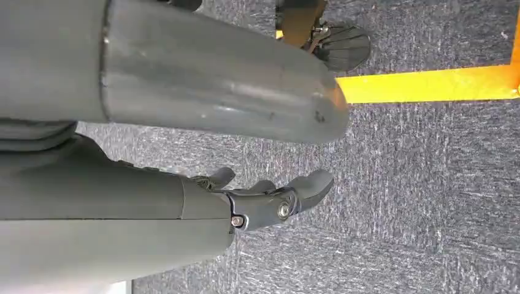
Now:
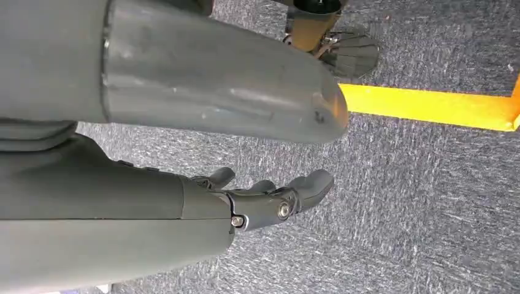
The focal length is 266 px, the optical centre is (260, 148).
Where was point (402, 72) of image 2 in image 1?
[396, 57]
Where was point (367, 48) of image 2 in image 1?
[358, 38]
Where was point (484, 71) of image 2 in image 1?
[479, 43]
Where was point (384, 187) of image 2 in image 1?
[396, 174]
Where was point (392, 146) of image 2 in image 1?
[398, 131]
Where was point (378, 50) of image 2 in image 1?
[369, 39]
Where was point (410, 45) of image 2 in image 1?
[400, 29]
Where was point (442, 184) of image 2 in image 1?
[455, 162]
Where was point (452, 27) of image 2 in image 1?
[438, 6]
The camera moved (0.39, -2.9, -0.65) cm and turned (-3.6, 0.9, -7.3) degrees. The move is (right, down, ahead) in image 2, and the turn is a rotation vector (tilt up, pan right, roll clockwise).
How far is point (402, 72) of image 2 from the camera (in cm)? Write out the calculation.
Same point in image 1: (396, 57)
Lens distortion: small
Corrected for the turn = (396, 57) rotated by (3.6, -0.9, 7.3) degrees = (405, 57)
Disparity in y = 57 - 72 = -15 px
Pixels from centre = 57 - 148 = -91 px
Depth = (focal length × move down - pixels from centre × move ahead) / disparity = (266 × (-2.9) - (-91) × (-0.65)) / (-15) = (-771.4 - 59.15) / (-15) = -830.55 / (-15) = 55.4 cm
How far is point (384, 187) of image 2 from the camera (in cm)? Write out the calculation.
Same point in image 1: (396, 174)
Lens distortion: small
Corrected for the turn = (396, 174) rotated by (3.6, -0.9, 7.3) degrees = (387, 174)
Disparity in y = 174 - 187 = -13 px
Pixels from centre = 174 - 148 = 26 px
Depth = (focal length × move down - pixels from centre × move ahead) / disparity = (266 × (-2.9) - 26 × (-0.65)) / (-13) = (-771.4 - (-16.9)) / (-13) = -754.5 / (-13) = 58.0 cm
